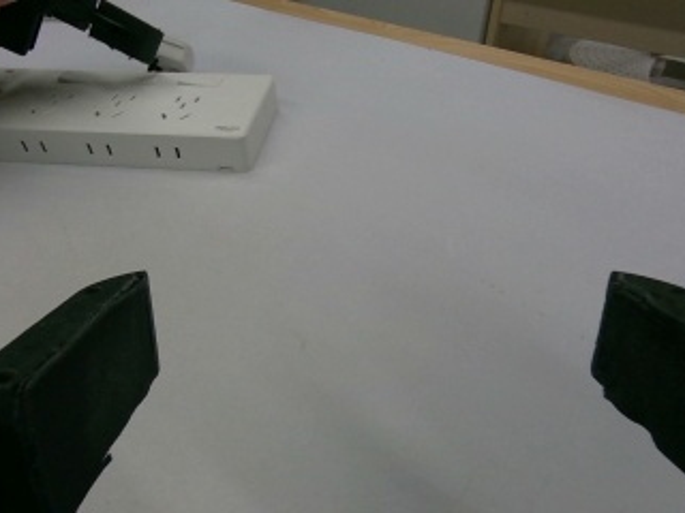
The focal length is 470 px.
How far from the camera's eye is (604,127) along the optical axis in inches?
12.36

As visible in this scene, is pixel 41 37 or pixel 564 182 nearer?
pixel 564 182

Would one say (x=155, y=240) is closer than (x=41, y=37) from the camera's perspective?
Yes

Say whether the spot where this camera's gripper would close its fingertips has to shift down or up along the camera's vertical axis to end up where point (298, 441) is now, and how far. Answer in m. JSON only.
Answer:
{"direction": "down", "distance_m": 0.057}

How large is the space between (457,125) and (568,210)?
10.3cm

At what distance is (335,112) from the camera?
1.096 ft

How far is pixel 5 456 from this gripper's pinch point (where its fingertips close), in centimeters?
7.6

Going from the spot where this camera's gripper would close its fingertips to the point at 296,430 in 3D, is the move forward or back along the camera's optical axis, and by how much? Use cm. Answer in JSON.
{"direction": "forward", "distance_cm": 5.0}

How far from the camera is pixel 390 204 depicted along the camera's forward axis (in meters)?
0.255

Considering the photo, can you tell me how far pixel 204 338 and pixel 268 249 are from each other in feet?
0.191

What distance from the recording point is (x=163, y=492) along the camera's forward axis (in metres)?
0.147

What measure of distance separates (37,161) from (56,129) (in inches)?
1.22

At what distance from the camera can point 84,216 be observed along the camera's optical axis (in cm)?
25.0

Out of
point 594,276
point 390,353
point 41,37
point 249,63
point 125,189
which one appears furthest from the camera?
point 41,37

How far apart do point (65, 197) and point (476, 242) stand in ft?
0.752

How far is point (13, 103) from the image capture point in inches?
11.66

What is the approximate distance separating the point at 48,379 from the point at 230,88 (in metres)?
0.280

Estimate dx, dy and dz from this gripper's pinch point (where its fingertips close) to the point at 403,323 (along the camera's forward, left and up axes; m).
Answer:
(0.084, -0.019, -0.022)

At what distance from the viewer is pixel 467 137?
306 millimetres

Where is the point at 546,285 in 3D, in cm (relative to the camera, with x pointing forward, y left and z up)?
(21.1, -9.2, -1.3)

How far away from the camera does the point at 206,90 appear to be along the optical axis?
0.304 meters

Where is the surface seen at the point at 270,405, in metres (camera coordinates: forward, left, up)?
(0.169, 0.026, -0.054)

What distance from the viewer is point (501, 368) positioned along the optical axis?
7.09 inches

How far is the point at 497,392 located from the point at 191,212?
176mm

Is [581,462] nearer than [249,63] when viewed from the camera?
Yes

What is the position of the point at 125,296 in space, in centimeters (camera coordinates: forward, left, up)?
(8.1, 3.8, -0.7)

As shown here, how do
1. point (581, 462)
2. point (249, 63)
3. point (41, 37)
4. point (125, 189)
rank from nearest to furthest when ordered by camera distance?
point (581, 462) → point (125, 189) → point (249, 63) → point (41, 37)
